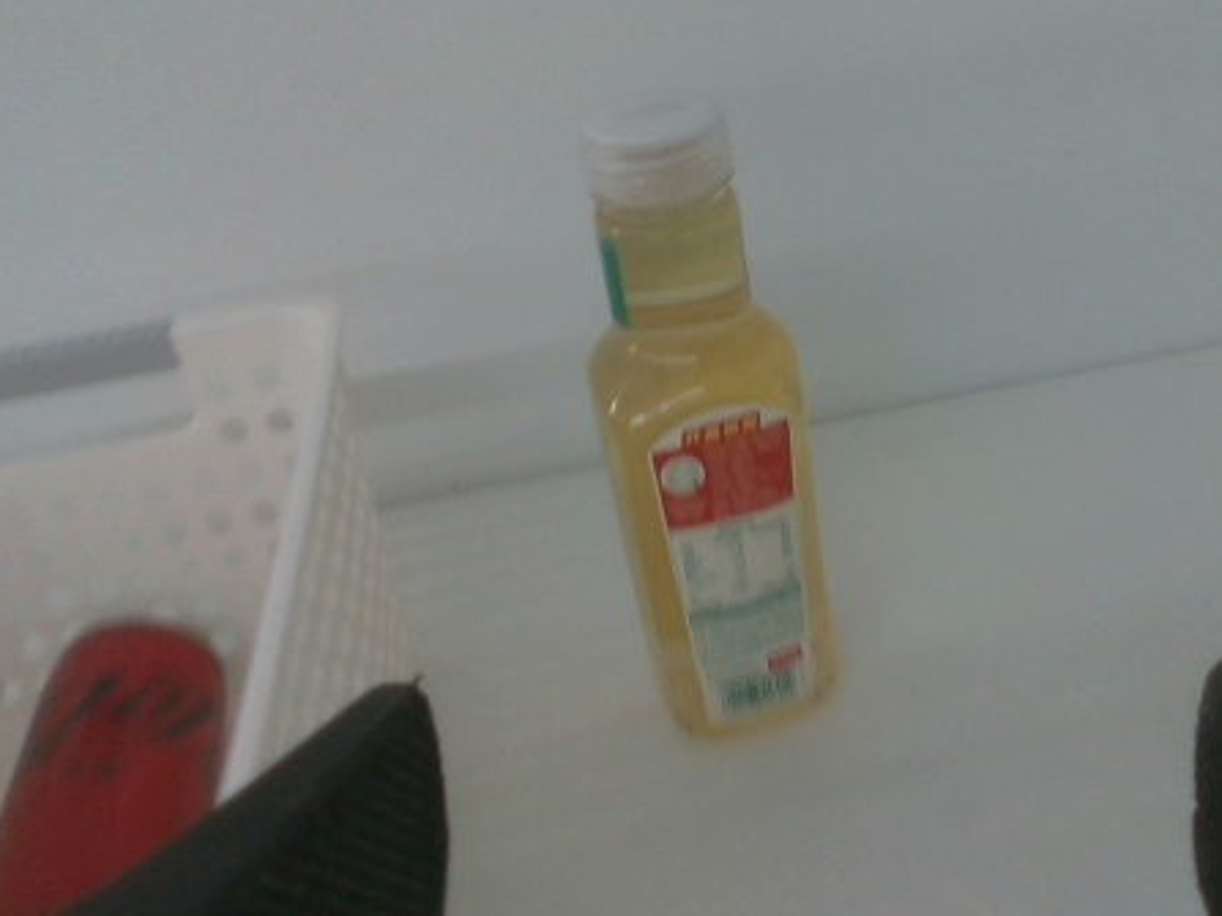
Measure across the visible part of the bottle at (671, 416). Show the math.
True size ≈ 6.1 cm
Endpoints: (600, 431), (801, 391)
Size in the image = √((801 − 600)² + (431 − 391)²) = 205 px
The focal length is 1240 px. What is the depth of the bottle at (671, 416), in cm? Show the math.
Distance = focal length × true size ÷ size in the image = 1240 × 6.1 ÷ 205 = 36.9 cm
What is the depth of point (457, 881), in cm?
38.9
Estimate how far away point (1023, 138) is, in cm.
53.2
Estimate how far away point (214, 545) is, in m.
0.443
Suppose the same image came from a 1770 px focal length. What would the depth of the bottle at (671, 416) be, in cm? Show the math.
Distance = focal length × true size ÷ size in the image = 1770 × 6.1 ÷ 205 = 52.7 cm
